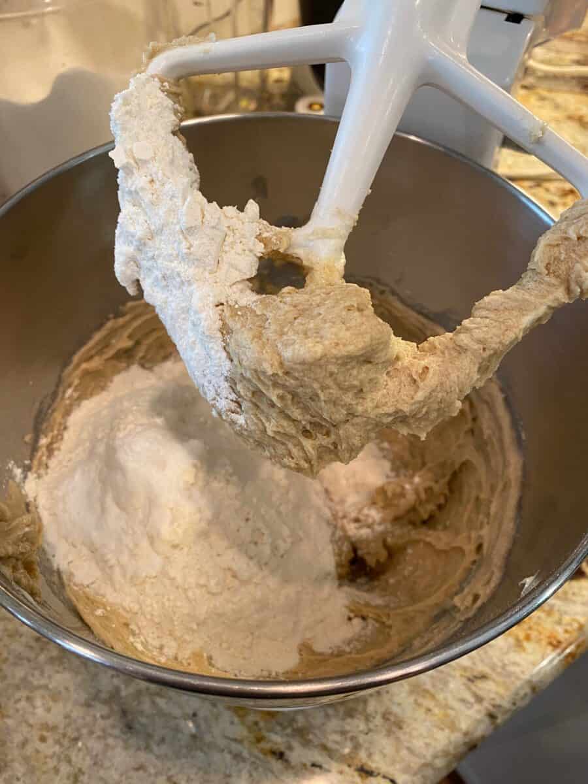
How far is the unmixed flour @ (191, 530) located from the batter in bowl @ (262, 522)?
2.6 cm.

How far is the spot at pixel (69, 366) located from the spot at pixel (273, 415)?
12.7 cm.

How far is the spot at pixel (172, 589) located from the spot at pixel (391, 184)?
17.0 cm.

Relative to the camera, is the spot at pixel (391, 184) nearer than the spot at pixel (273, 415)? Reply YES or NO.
NO.

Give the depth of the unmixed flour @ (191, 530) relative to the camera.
30.0 cm.

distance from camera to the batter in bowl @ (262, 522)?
30.9 cm.

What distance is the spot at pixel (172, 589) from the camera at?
28.9 cm.

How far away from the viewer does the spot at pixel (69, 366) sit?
33.2 cm.

